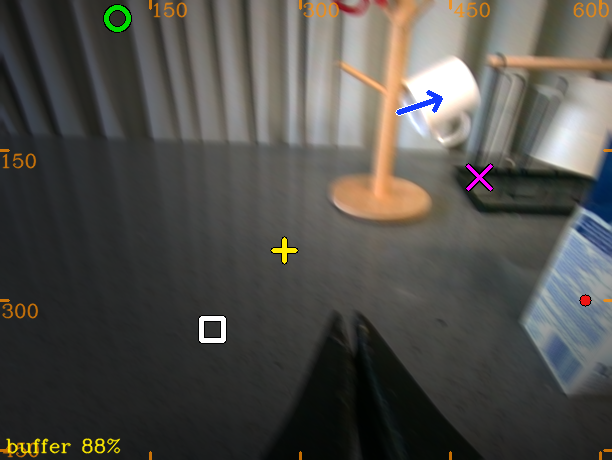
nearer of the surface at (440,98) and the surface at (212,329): surface at (212,329)
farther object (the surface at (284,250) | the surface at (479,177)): surface at (479,177)
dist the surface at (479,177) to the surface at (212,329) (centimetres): 49.4
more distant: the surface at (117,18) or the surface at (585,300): surface at (117,18)
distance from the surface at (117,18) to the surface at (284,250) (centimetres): 53.4
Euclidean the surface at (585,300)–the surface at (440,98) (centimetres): 26.9
